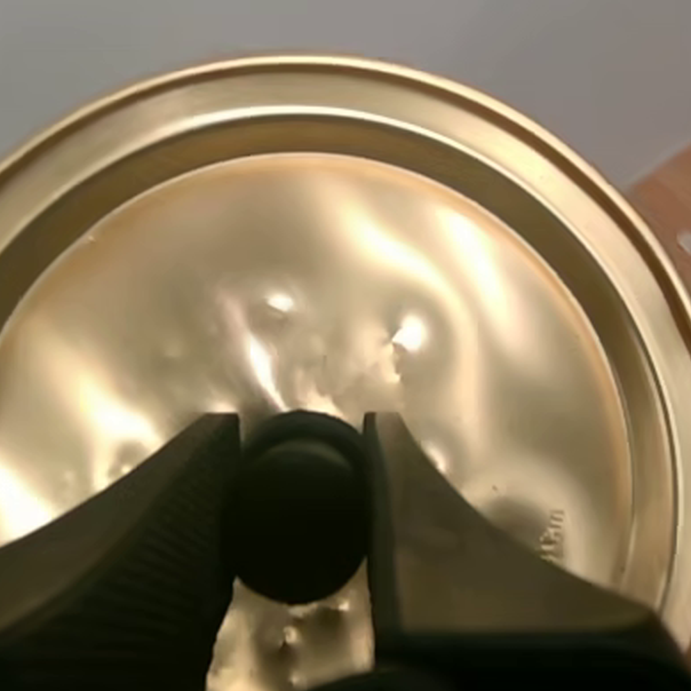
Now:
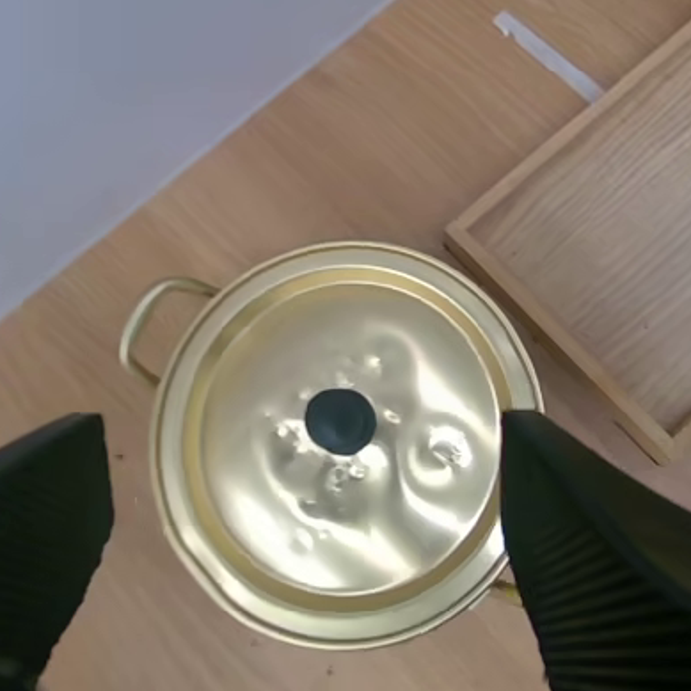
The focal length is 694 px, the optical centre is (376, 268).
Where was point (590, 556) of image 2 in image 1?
on the gripper
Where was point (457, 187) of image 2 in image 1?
hidden
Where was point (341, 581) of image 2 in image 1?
out of view
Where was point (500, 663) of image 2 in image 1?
out of view
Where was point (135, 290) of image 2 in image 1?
hidden
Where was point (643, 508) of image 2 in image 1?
on the gripper
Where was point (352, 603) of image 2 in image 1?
out of view
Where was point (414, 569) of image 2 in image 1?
out of view
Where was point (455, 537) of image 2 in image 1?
out of view
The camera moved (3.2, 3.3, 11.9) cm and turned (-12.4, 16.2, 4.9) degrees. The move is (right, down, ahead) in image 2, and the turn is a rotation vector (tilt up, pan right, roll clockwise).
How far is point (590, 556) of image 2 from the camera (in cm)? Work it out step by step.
Match in image 1: it moves with the camera, so can't triangulate
Estimated depth ≈ 7.9 cm
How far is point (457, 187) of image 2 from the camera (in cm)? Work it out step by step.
Match in image 1: hidden, so can't triangulate
Estimated depth ≈ 40.5 cm
